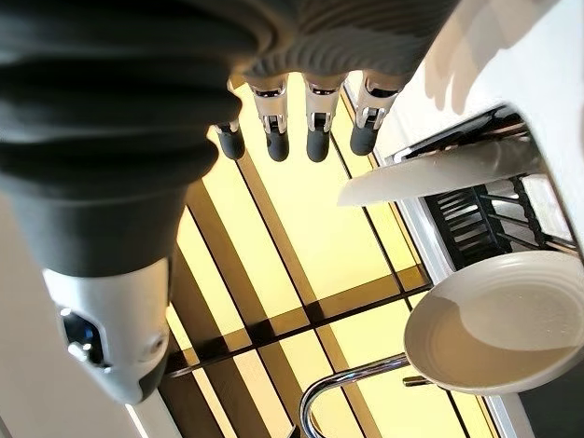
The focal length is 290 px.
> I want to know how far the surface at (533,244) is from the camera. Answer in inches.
14.9in
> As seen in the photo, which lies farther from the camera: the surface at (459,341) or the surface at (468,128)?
The surface at (459,341)
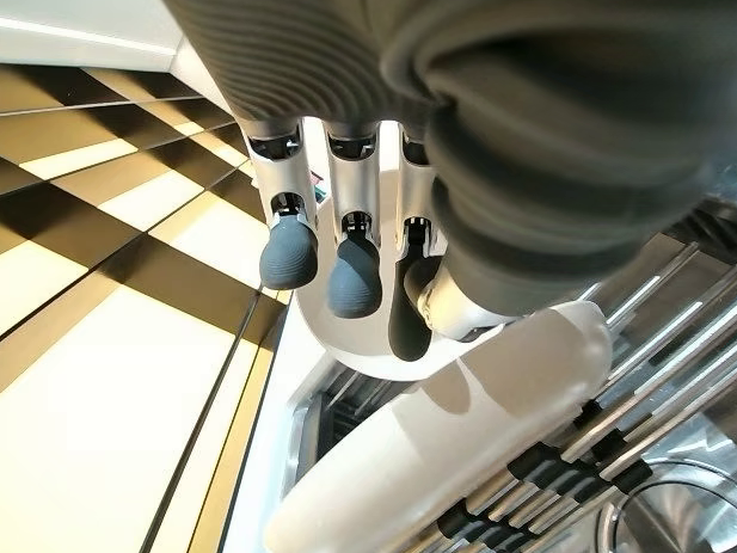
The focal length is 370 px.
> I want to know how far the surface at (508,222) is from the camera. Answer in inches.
2.4in
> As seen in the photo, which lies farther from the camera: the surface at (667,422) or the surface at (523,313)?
The surface at (667,422)
